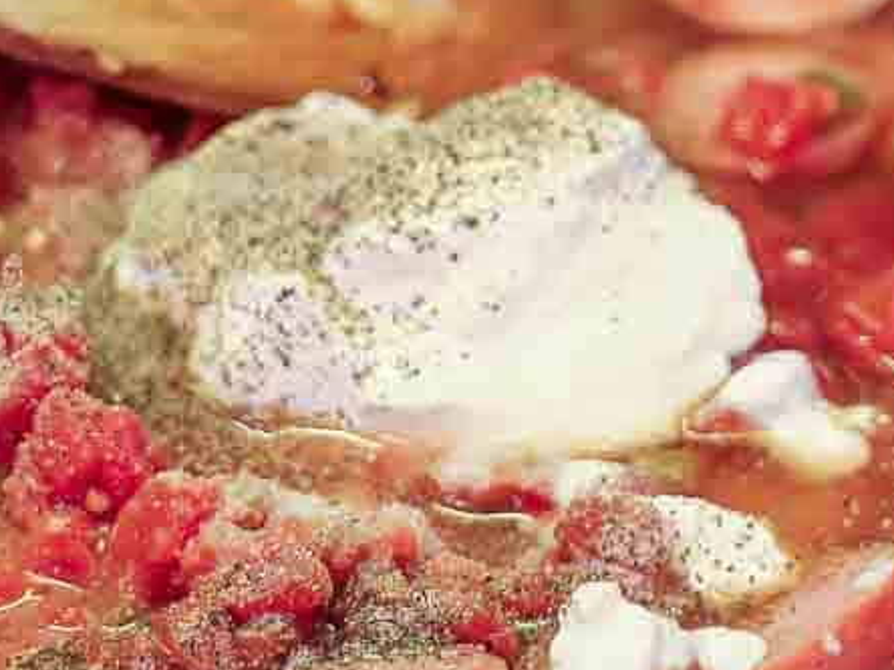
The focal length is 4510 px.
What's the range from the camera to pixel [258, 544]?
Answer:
Around 0.566 m
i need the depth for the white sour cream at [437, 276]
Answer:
Around 0.611 m
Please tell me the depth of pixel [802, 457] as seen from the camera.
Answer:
Around 0.600 m
